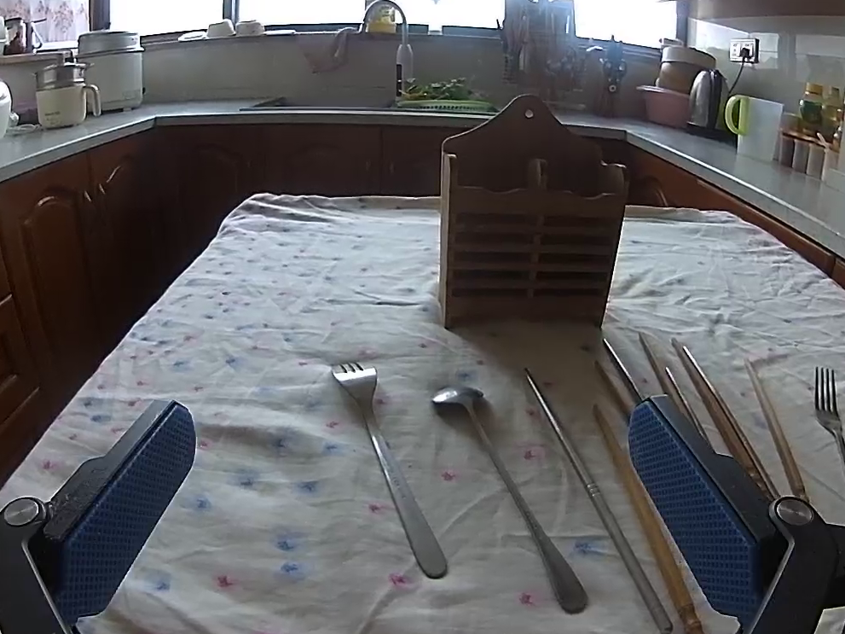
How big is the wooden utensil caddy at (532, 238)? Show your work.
Physical span ~ 18.9 cm
Opposite edges: (531, 318), (535, 96)
Span in pixels = sqrt((535 - 531)**2 + (318 - 96)**2) = 222 px
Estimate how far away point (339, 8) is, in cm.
202.1
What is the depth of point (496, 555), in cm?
21.5
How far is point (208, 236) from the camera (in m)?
1.574
